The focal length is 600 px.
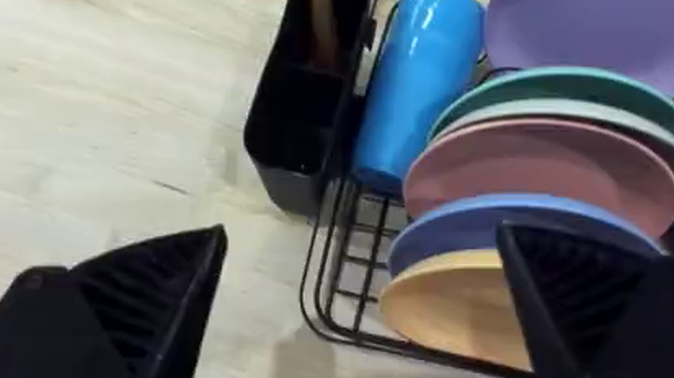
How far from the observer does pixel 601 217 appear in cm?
31.0

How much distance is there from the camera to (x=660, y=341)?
0.12 m

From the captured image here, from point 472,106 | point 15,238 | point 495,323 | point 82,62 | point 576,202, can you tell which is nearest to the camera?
point 576,202

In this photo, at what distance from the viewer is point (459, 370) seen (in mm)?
446

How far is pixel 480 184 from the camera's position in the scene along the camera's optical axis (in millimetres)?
423

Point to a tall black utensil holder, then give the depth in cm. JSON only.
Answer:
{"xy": [305, 92], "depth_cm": 43.2}

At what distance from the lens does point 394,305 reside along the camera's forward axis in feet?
1.32

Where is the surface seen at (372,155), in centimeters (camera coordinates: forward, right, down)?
(42.3, 2.6, -2.4)

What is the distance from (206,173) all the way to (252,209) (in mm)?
49

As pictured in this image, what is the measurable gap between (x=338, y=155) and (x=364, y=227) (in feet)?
0.24

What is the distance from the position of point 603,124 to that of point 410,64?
14.7cm

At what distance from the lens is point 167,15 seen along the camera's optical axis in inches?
21.11

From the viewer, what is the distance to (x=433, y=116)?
429 mm

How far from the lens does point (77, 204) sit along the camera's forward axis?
0.48 metres

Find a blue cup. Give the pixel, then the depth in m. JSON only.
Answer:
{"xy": [415, 69], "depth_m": 0.427}

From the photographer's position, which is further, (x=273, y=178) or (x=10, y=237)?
(x=10, y=237)

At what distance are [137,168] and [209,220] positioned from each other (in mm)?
75

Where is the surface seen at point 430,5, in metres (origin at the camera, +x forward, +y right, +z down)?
(0.439, 0.069, -0.136)

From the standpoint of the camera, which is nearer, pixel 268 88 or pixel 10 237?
pixel 268 88
